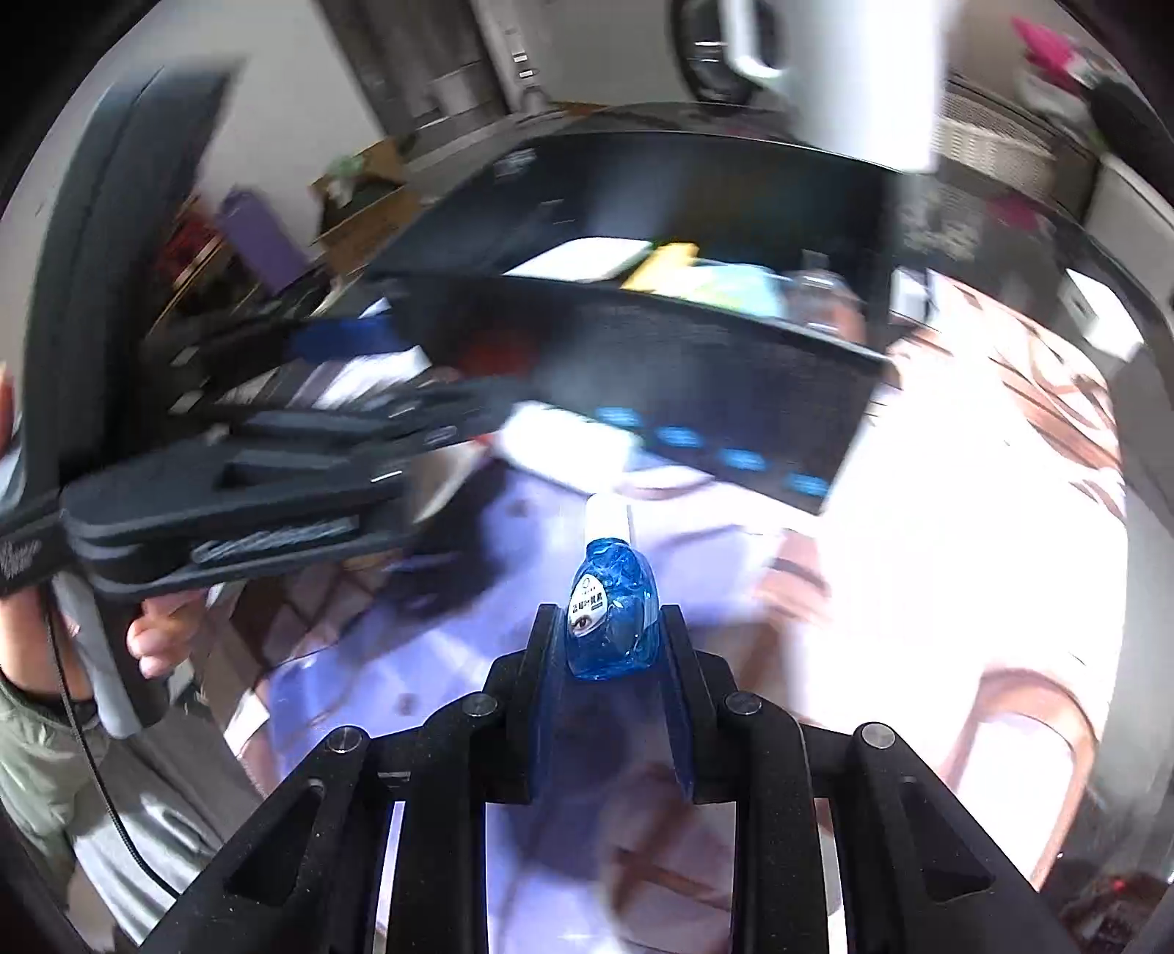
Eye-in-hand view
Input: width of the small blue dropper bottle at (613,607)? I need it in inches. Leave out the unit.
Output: 0.9
